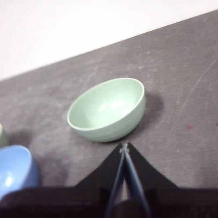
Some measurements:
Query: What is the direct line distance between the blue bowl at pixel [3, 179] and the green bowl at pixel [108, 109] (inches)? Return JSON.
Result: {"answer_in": 8.2}
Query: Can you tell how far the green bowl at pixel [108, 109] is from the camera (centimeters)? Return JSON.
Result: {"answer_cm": 39.0}
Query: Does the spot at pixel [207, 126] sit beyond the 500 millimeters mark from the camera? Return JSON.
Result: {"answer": false}
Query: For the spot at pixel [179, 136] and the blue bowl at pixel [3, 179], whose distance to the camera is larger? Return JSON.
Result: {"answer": "blue bowl at pixel [3, 179]"}
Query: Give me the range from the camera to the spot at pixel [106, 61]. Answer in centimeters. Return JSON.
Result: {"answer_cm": 65.5}
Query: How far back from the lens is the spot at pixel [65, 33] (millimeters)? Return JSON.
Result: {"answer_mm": 779}
